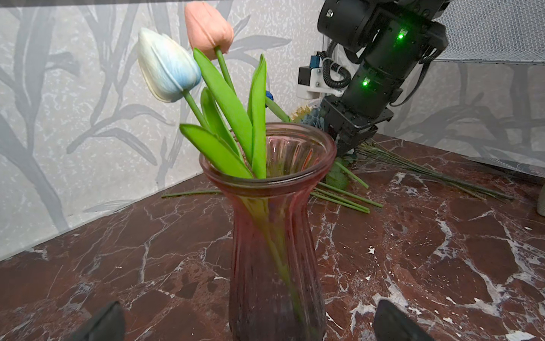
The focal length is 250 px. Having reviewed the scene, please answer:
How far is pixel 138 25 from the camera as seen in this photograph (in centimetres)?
46.8

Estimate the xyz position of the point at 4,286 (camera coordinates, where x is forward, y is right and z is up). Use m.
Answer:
(0.343, -0.404, -0.164)

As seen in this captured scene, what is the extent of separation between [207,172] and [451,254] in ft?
1.27

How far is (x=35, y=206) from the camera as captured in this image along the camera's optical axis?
431mm

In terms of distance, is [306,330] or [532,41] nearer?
[306,330]

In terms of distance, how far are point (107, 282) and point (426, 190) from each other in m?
0.58

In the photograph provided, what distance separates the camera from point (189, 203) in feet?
1.67

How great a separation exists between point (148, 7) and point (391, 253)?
23.21 inches

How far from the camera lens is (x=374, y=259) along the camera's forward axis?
378mm

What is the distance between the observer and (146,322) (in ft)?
0.98

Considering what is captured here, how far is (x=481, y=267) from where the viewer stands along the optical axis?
0.37m

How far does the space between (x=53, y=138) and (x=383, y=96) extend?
1.789ft

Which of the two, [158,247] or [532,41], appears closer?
[158,247]

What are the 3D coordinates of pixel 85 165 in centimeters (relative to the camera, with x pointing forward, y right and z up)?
(47.1, -37.3, 0.9)

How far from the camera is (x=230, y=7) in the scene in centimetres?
58.8

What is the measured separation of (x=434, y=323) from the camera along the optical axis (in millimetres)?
302

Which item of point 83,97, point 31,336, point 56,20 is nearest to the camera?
point 31,336

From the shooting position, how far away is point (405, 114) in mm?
756

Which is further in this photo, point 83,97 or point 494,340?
point 83,97

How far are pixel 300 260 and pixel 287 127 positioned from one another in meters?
0.11

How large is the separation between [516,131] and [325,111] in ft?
1.69

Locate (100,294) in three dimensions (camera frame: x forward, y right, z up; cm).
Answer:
(33.2, -24.0, -16.2)

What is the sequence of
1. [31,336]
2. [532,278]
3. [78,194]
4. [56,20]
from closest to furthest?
1. [31,336]
2. [532,278]
3. [56,20]
4. [78,194]
